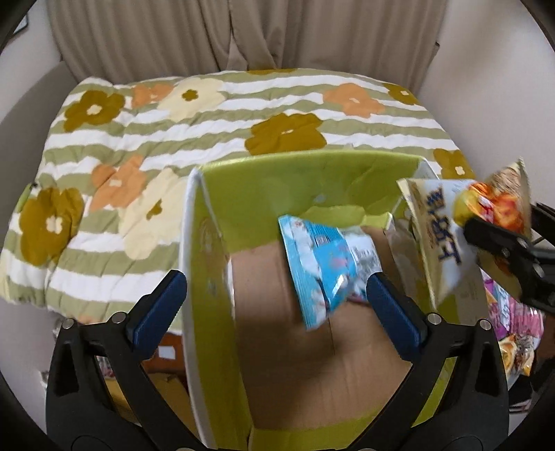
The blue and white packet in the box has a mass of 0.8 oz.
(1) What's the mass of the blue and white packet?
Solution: The blue and white packet has a mass of 0.8 oz.
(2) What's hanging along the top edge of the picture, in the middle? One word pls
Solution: Curtains
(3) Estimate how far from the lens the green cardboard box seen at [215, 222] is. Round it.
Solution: The distance between the lens and the green cardboard box seen at [215, 222] is 0.20m.
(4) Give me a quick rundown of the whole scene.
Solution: An open green box with a brown interior sits in front of a bed with a striped floral cover, and a blue and white packet lies inside it. Black gripper fingers reach in from the bottom, and another black gripper at the right holds a shiny packet near the box's edge. Beige curtains hang at the back, and more colourful packets are partly visible at the lower right.
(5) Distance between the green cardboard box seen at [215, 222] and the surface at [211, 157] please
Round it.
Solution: The vector from the green cardboard box seen at [215, 222] to the surface at [211, 157] has a length of 0.43m.
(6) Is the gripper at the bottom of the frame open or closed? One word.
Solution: Open
